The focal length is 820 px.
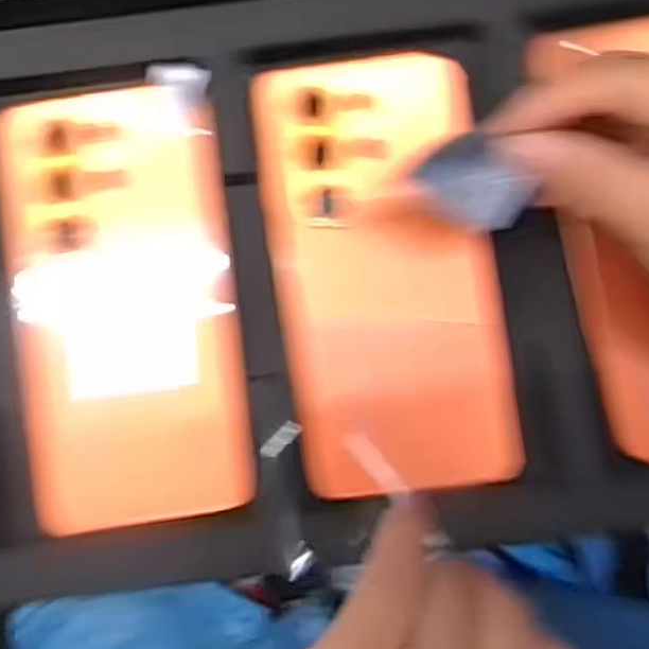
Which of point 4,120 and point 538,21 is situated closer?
point 4,120

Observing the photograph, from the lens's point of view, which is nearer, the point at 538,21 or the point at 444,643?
the point at 444,643

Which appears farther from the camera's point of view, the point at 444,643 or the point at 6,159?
the point at 6,159

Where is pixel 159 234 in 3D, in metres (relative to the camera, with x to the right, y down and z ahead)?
(-0.067, -0.036, 0.326)

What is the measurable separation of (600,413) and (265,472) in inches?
5.15

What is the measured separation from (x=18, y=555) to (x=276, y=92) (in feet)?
0.670

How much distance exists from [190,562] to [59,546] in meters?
0.050

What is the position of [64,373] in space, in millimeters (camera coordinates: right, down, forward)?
(-101, 19, 318)

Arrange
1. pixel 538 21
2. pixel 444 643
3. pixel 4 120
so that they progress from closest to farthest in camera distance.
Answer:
1. pixel 444 643
2. pixel 4 120
3. pixel 538 21

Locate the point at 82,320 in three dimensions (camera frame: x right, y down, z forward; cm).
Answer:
(-9.6, -0.2, 32.0)

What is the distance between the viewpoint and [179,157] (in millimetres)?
323

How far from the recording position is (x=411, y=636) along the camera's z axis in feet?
0.717

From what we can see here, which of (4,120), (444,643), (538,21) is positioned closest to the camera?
(444,643)

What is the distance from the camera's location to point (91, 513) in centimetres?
31.9

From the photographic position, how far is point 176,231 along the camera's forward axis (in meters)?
0.326

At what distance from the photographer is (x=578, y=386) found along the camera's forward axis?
1.092 feet

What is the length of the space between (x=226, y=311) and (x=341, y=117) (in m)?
0.091

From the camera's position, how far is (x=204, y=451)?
323 mm

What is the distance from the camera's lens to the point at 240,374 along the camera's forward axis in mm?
326

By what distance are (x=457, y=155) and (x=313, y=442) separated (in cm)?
12.4

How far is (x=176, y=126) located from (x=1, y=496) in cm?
15.8

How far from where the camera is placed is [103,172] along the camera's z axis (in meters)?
0.323

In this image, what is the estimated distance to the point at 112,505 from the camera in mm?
320
